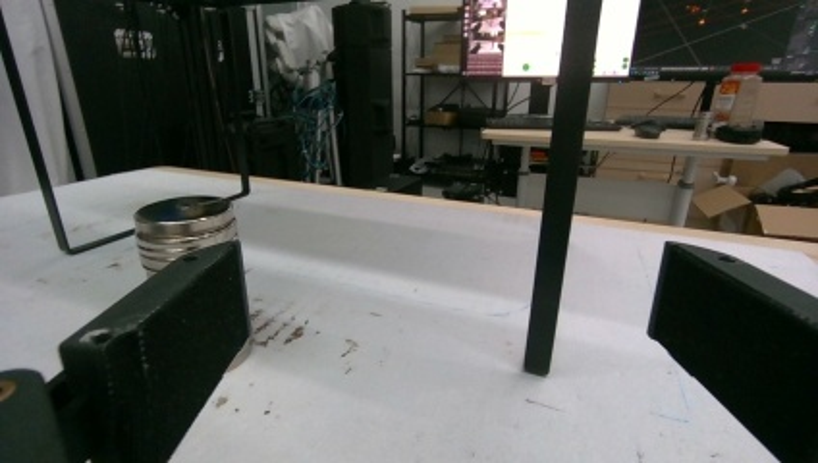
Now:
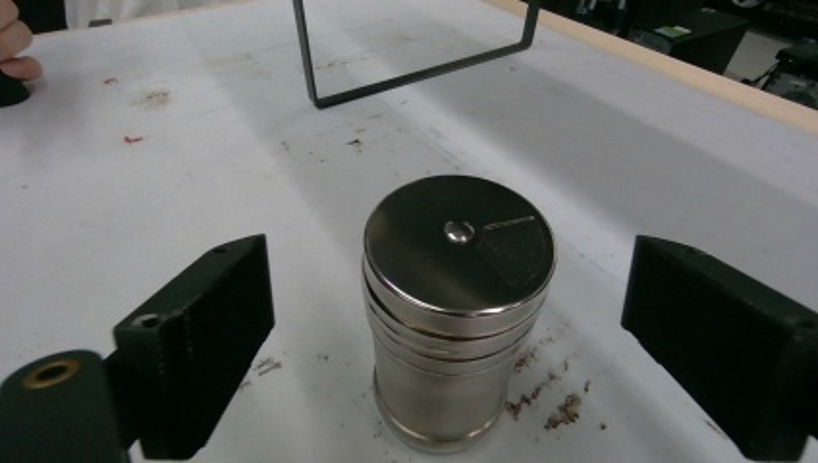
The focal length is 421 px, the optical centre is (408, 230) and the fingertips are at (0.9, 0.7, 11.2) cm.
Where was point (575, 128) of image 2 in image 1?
[287, 225]
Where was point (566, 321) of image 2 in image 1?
[290, 302]
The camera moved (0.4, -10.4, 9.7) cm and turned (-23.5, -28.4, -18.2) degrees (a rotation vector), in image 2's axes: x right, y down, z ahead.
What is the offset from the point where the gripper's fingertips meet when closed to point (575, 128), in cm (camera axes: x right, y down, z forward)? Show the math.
Match in image 1: (287, 225)
Lens distortion: small
Corrected for the turn = (287, 225) rotated by (23.5, 28.4, 18.2) degrees = (537, 34)
Shift in y = 34 - 128 = -94 px
Pixels from centre = 34 - 230 = -196 px
Depth = (focal length · move down - pixels from centre · move ahead) / shift = (421 · (-10.4) - (-196) · 9.7) / (-94) = (-4378.4 - (-1901.2)) / (-94) = -2477.2 / (-94) = 26.4 cm
Right of the camera = (x - centre x) · depth / focal length = (575 - 408) · 26.4 / 421 = 10.5 cm
Down from the camera = (y - centre y) · depth / focal length = (128 - 230) · 26.4 / 421 = -6.4 cm
From the fingertips = (right, down, depth) - fingertips = (10.5, -6.4, 26.4) - (0.9, 0.7, 11.2) = (9.6, -7.1, 15.2) cm
Is that point where the fingertips would close? no
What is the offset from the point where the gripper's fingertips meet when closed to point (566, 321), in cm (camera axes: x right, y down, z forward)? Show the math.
Match in image 1: (290, 302)
Lens distortion: small
Corrected for the turn = (290, 302) rotated by (23.5, 28.4, 18.2) degrees = (514, 119)
Shift in y = 119 - 321 = -202 px
Pixels from centre = 119 - 230 = -111 px
Depth = (focal length · move down - pixels from centre · move ahead) / shift = (421 · (-10.4) - (-111) · 9.7) / (-202) = (-4378.4 - (-1076.7)) / (-202) = -3301.7 / (-202) = 16.3 cm
Right of the camera = (x - centre x) · depth / focal length = (566 - 408) · 16.3 / 421 = 6.1 cm
Down from the camera = (y - centre y) · depth / focal length = (321 - 230) · 16.3 / 421 = 3.5 cm
From the fingertips = (right, down, depth) - fingertips = (6.1, 3.5, 16.3) - (0.9, 0.7, 11.2) = (5.2, 2.8, 5.1) cm
Is that point where the fingertips would close? no
